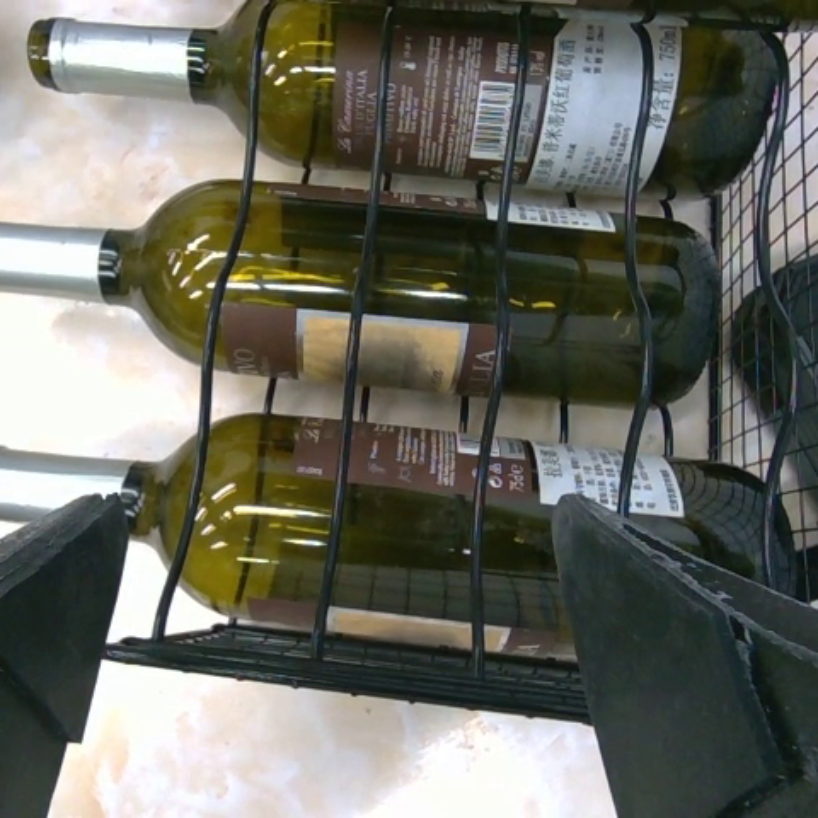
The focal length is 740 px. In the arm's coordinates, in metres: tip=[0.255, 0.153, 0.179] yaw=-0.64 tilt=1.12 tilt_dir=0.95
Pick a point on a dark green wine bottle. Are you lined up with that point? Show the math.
Dark green wine bottle: pixel (263, 515)
Where the gripper would land if lowered straight down: (346, 547)
Error right in the picture ≈ -0.028 m
Error up in the picture ≈ 0.010 m
Picture right, in the arm's axes = (cos(yaw), sin(yaw)) = (cos(-0.64), sin(-0.64)) = (0.802, -0.597)
Picture up, in the arm's axes = (-sin(yaw), cos(yaw)) = (0.597, 0.802)
Move = error right × picture right + error up × picture up = -0.028 × (0.802, -0.597) + 0.010 × (0.597, 0.802) = (-0.016, 0.025) m
Target = tip + move = (0.255, 0.153) + (-0.016, 0.025) = (0.239, 0.178) m
Length of the move = √((-0.016)² + 0.025²) = 0.030 m
Lined up (within 0.02 m)? 0.030 ≥ 0.02, so no
